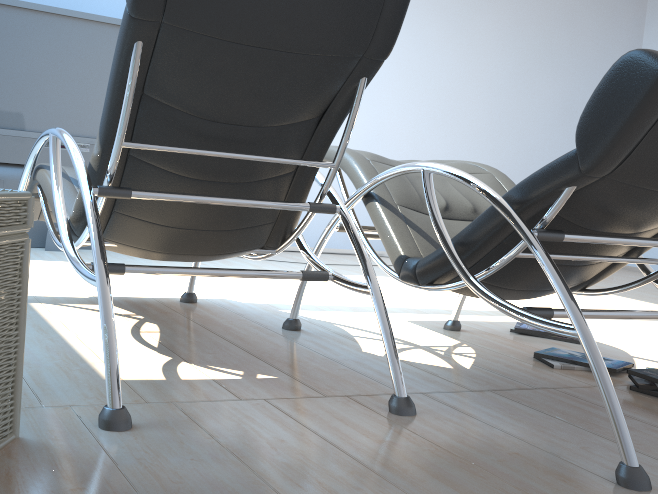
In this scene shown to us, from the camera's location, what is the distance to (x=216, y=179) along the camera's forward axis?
253cm

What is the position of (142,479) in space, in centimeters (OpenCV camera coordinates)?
(-35, 44, 167)

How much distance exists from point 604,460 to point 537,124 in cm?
600

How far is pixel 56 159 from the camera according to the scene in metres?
2.69

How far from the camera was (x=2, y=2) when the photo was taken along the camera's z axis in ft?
16.9

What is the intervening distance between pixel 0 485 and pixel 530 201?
56.4 inches

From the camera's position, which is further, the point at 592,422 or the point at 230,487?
the point at 592,422

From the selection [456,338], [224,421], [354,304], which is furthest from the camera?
[354,304]

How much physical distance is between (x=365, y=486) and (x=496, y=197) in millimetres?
933

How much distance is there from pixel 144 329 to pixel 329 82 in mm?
1210

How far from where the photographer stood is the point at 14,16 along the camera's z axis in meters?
5.19

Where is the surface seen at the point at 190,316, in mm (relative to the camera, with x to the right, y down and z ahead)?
(-545, 273, 3488)

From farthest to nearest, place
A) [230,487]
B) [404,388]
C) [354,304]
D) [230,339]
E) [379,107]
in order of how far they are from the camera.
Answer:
[379,107] → [354,304] → [230,339] → [404,388] → [230,487]

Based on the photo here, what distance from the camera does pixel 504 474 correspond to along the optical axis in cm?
190

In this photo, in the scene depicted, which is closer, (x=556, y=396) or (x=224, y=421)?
(x=224, y=421)

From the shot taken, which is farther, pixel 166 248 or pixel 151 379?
pixel 166 248

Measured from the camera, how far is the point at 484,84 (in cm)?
743

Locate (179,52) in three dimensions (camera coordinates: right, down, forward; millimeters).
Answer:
(-373, -485, 2214)

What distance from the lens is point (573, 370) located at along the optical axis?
3138 millimetres

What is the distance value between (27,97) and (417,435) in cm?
397

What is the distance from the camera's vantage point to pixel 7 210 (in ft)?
5.62

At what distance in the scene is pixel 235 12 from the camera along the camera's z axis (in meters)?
2.17

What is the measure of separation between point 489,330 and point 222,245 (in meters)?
1.56
